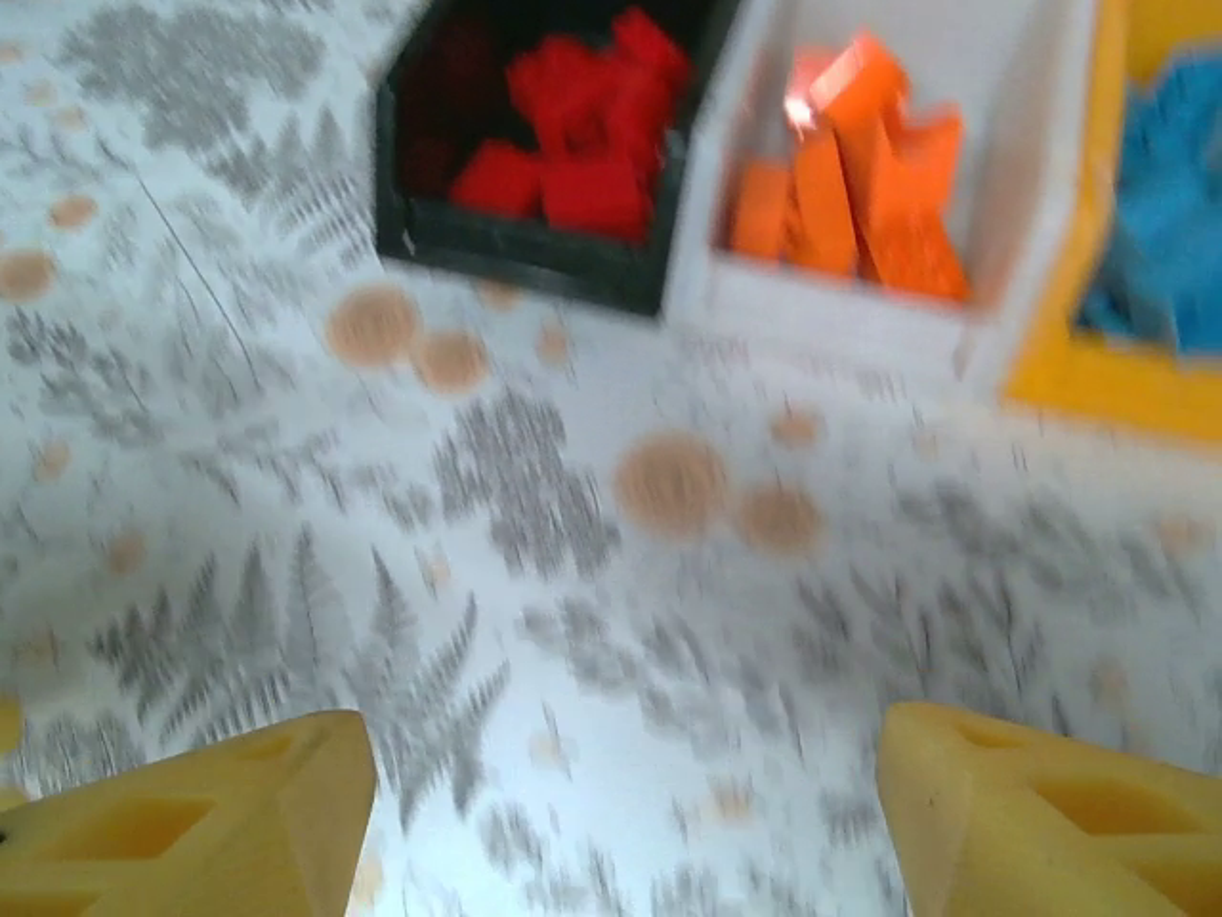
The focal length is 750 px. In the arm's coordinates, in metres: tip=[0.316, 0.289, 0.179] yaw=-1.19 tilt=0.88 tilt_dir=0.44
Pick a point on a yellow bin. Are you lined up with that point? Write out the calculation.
Yellow bin: pixel (1066, 371)
Going straight down, the gripper lands at: (662, 783)
Gap right in the image ≈ 0.141 m
Gap up in the image ≈ 0.120 m
Image right, in the arm's axes = (cos(yaw), sin(yaw)) = (cos(-1.19), sin(-1.19)) = (0.372, -0.928)
Image up, in the arm's axes = (-sin(yaw), cos(yaw)) = (0.928, 0.372)
Move = gap right × image right + gap up × image up = 0.141 × (0.372, -0.928) + 0.120 × (0.928, 0.372) = (0.164, -0.086) m
Goal = tip + move = (0.316, 0.289) + (0.164, -0.086) = (0.480, 0.203) m
Distance to move = √(0.164² + (-0.086)²) = 0.185 m
Lined up (within 0.02 m)? 0.185 ≥ 0.02, so no
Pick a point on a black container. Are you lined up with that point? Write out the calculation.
Black container: pixel (434, 119)
Going straight down, the gripper lands at: (662, 783)
Gap right in the image ≈ -0.079 m
Gap up in the image ≈ 0.244 m
Image right, in the arm's axes = (cos(yaw), sin(yaw)) = (cos(-1.19), sin(-1.19)) = (0.372, -0.928)
Image up, in the arm's axes = (-sin(yaw), cos(yaw)) = (0.928, 0.372)
Move = gap right × image right + gap up × image up = -0.079 × (0.372, -0.928) + 0.244 × (0.928, 0.372) = (0.197, 0.164) m
Goal = tip + move = (0.316, 0.289) + (0.197, 0.164) = (0.513, 0.453) m
Distance to move = √(0.197² + 0.164²) = 0.256 m
Lined up (within 0.02 m)? 0.256 ≥ 0.02, so no
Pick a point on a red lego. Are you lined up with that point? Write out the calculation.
Red lego: pixel (499, 182)
Going straight down, the gripper lands at: (662, 783)
Gap right in the image ≈ -0.059 m
Gap up in the image ≈ 0.238 m
Image right, in the arm's axes = (cos(yaw), sin(yaw)) = (cos(-1.19), sin(-1.19)) = (0.372, -0.928)
Image up, in the arm's axes = (-sin(yaw), cos(yaw)) = (0.928, 0.372)
Move = gap right × image right + gap up × image up = -0.059 × (0.372, -0.928) + 0.238 × (0.928, 0.372) = (0.199, 0.143) m
Goal = tip + move = (0.316, 0.289) + (0.199, 0.143) = (0.515, 0.432) m
Distance to move = √(0.199² + 0.143²) = 0.245 m
Lined up (within 0.02 m)? 0.245 ≥ 0.02, so no
